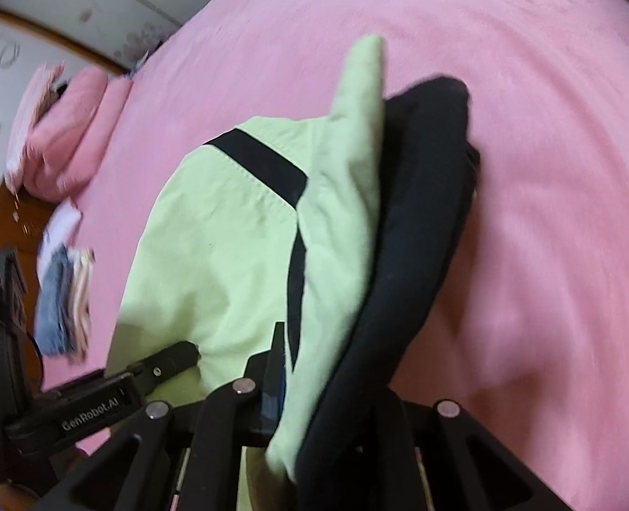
- In this image, which is closer: the surface at [272, 408] or the surface at [508, 401]?
- The surface at [272, 408]
- In this image, which is closer: the surface at [182, 47] or the surface at [493, 234]?
- The surface at [493, 234]
- What's the depth to the surface at [511, 76]?
- 0.168 m
- Is the surface at [410, 374] less than 0.4 m away from where the picture was taken?
- Yep
- I want to know how far the surface at [460, 299] is from the camera.
- 0.163 m
